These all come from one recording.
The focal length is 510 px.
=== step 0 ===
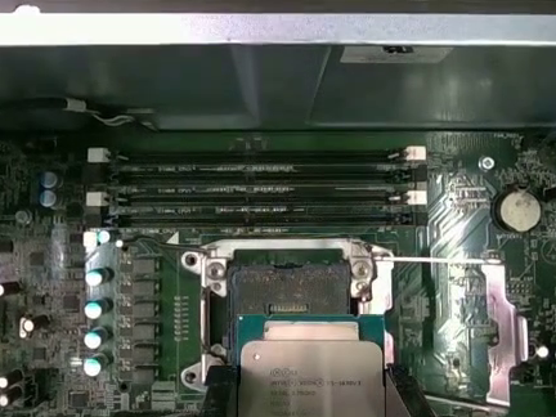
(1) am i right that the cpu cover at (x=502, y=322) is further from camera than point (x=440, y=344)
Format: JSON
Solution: {"value": false}
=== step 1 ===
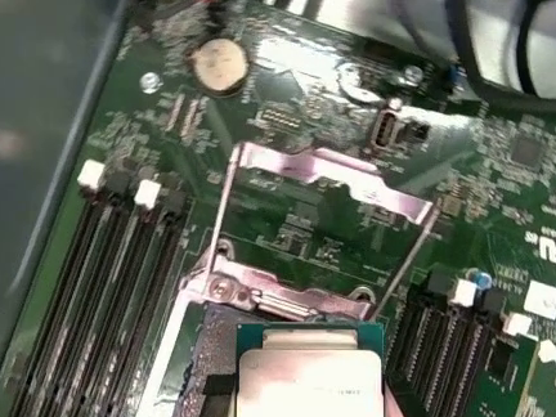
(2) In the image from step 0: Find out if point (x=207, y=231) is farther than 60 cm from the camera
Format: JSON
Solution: {"value": false}
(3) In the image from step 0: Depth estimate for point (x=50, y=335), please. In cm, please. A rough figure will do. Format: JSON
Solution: {"value_cm": 25}
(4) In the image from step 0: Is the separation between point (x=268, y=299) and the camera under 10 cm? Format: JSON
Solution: {"value": false}
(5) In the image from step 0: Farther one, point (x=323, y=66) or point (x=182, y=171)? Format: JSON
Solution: {"value": "point (x=182, y=171)"}
